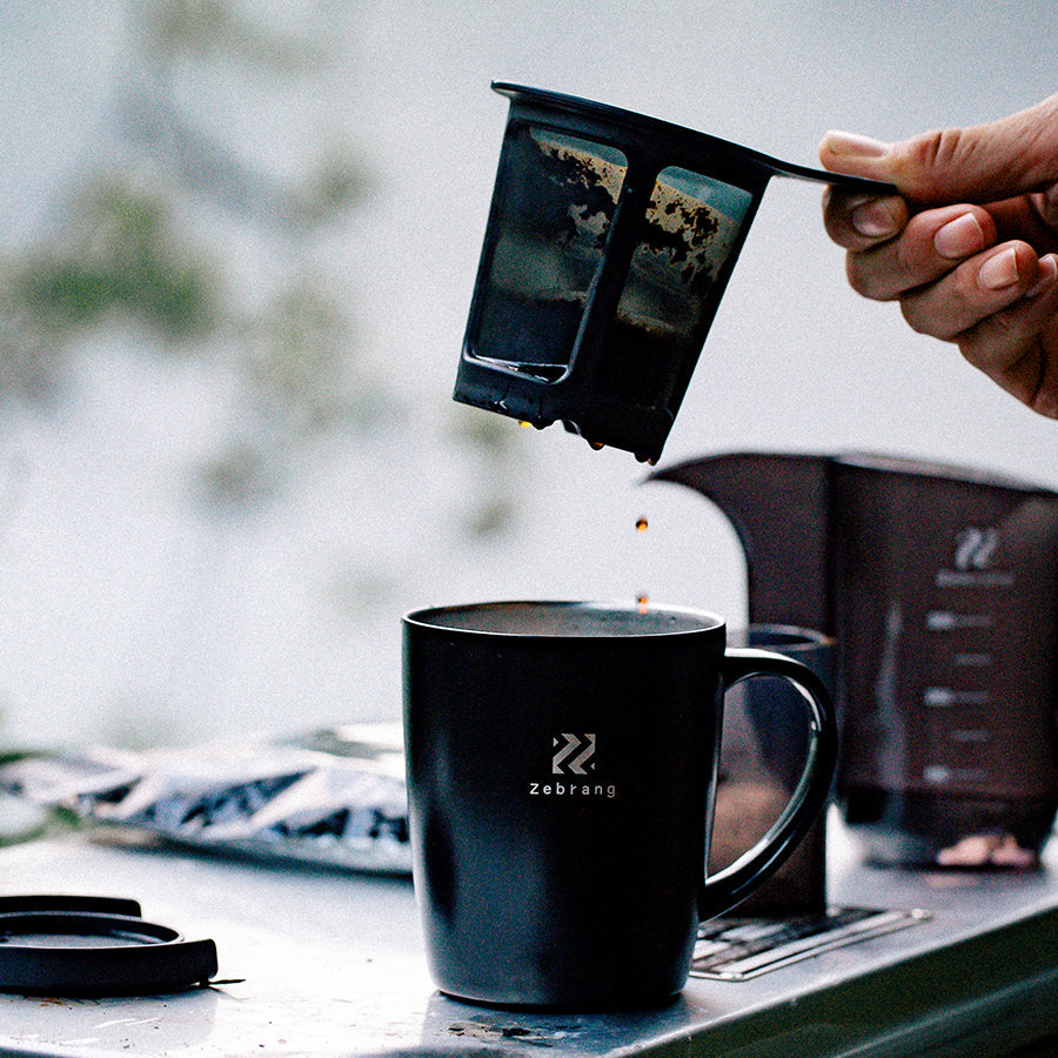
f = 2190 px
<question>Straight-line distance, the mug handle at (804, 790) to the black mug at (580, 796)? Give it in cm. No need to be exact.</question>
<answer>8 cm</answer>
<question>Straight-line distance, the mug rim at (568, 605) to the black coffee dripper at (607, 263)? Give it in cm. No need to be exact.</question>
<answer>11 cm</answer>
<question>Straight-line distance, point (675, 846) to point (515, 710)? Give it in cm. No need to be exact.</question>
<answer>5 cm</answer>
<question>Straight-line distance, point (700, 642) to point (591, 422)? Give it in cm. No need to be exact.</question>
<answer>6 cm</answer>
